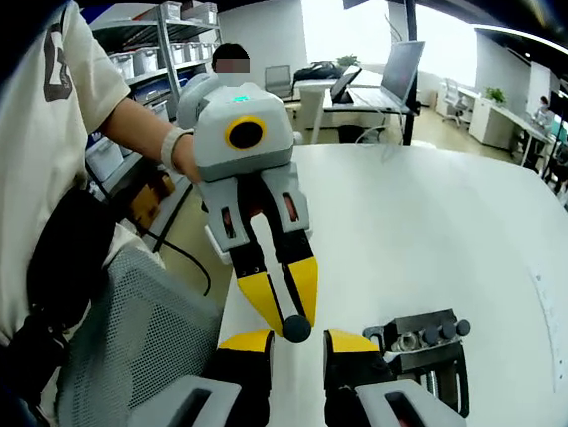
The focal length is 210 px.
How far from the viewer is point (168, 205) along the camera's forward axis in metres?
1.557

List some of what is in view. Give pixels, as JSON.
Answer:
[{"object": "stocked metal shelving rack", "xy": [163, 47]}]

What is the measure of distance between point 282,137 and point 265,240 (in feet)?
0.739

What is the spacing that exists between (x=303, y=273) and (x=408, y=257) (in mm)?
225

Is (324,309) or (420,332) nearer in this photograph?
(420,332)

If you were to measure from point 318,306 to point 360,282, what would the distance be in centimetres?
6.7

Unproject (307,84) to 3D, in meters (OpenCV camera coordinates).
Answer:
(0.213, -1.231, 1.740)

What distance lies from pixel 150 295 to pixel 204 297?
0.080 m

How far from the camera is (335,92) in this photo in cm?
61.6

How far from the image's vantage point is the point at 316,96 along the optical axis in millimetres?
2009

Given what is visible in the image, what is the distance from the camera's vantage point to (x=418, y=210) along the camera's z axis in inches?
13.65

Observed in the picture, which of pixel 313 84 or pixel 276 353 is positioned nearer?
pixel 276 353

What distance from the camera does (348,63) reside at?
218.4 cm

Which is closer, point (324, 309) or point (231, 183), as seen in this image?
point (231, 183)

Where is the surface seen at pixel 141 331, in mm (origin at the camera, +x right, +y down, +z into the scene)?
(-168, 131, 175)

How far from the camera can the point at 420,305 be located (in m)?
0.218

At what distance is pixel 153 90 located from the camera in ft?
5.108

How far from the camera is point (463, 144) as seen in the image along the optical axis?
6.662ft
